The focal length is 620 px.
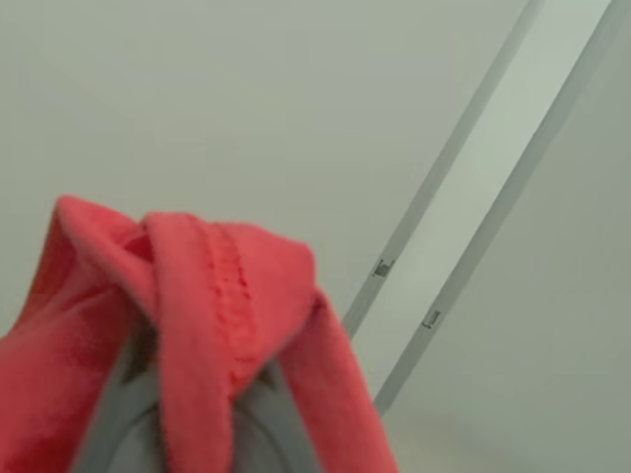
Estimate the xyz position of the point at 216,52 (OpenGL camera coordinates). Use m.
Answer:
(-0.111, 0.206, -0.687)

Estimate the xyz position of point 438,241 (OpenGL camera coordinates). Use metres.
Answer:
(0.222, -0.011, -1.207)

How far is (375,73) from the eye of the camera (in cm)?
91.4

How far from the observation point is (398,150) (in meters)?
1.065

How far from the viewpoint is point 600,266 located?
1008mm

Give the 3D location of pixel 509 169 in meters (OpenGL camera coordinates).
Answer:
(0.329, 0.115, -1.149)

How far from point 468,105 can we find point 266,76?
51.2 cm

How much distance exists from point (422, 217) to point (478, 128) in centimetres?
18.9

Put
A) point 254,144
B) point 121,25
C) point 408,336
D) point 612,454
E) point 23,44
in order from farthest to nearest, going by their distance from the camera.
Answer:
point 408,336, point 612,454, point 254,144, point 121,25, point 23,44

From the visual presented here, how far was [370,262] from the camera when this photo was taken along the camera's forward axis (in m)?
1.176

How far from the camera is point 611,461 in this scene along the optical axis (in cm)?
93.6

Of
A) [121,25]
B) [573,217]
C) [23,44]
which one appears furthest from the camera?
[573,217]

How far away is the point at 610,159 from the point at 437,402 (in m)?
0.485

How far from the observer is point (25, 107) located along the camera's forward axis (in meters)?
0.547

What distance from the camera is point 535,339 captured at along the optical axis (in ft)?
3.436

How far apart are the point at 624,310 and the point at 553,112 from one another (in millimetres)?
347

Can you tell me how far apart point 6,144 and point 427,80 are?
67.6cm

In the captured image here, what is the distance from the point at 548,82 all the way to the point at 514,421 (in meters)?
0.570

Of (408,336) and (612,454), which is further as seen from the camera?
(408,336)

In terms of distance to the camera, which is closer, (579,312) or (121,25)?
(121,25)

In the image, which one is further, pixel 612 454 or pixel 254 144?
pixel 612 454

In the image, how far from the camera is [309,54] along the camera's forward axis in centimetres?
79.8

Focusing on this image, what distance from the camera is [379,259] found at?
3.923ft
